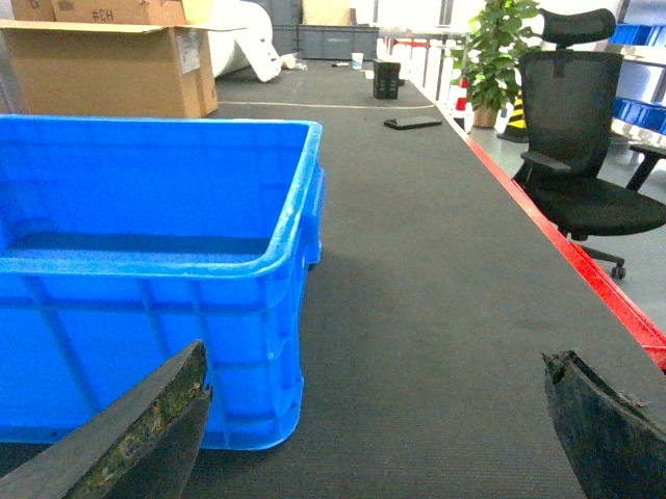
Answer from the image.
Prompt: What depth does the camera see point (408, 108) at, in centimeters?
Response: Approx. 139.5 cm

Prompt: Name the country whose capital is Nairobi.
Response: Kenya

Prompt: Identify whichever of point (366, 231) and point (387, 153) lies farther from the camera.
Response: Point (387, 153)

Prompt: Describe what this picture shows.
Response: An empty blue plastic bin sits on a dark surface between two gripper fingertips, with cardboard boxes, a black office chair and a leafy plant in the background.

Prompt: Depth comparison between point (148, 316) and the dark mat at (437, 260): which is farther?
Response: The dark mat at (437, 260)

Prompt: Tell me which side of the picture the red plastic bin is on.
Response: The large plastic bin on the left is blue, not red.

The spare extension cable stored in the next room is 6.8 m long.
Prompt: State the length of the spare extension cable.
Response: The spare extension cable is 6.8 m long.

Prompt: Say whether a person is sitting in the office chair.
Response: No, it's empty.

